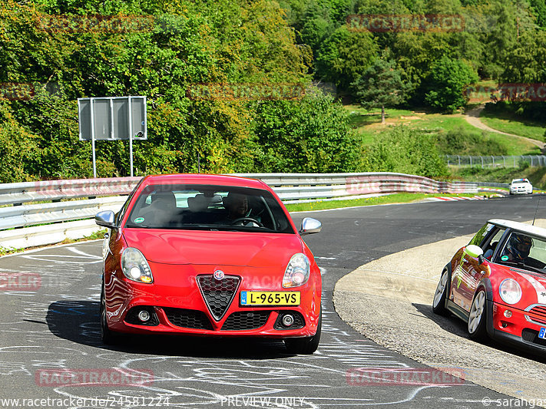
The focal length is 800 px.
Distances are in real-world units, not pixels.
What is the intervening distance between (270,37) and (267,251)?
5652cm

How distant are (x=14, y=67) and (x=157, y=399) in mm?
23844

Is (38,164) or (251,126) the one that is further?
(251,126)

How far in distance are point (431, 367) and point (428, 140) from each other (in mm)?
67402

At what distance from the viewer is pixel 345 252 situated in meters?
14.6

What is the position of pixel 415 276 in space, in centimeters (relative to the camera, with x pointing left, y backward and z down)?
(-234, -1318, 118)

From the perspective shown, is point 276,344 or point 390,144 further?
point 390,144

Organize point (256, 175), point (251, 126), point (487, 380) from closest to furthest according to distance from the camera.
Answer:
point (487, 380) → point (256, 175) → point (251, 126)

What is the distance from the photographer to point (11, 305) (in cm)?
827

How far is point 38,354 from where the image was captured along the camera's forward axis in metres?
5.89

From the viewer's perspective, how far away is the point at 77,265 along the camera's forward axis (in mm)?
11737

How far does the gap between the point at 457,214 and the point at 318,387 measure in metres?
20.6

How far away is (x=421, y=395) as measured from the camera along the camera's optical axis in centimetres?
528

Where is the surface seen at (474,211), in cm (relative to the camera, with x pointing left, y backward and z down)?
(-670, -2684, 23)

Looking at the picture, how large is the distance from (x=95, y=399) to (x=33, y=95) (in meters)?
23.7

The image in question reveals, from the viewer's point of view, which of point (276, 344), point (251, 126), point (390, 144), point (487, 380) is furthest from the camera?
point (390, 144)

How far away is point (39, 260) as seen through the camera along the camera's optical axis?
39.5 feet

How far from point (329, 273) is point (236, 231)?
5.37 meters

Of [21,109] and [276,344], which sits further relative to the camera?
[21,109]

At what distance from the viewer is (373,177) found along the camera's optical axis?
112ft

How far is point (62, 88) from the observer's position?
90.7 ft

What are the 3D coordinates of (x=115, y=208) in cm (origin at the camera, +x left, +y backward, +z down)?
(324, -1651, 8)

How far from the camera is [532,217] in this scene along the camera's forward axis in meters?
24.4
